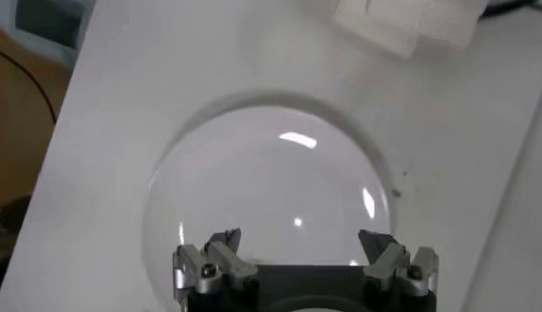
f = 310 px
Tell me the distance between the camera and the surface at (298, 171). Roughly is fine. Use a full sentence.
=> From where the picture was taken, the surface at (298, 171) is about 41 cm away.
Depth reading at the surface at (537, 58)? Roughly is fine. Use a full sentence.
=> Looking through the camera, the surface at (537, 58) is about 42 cm away.
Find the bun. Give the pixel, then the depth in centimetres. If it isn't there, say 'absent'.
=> absent
